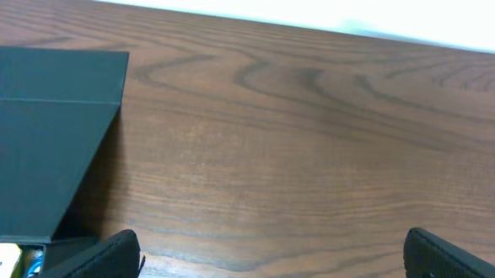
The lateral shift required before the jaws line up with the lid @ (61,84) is 27.7 cm to the left.
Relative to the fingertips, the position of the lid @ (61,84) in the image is higher.
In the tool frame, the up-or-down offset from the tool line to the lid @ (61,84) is 0.1 cm up.
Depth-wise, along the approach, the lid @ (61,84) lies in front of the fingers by 29.1 cm.
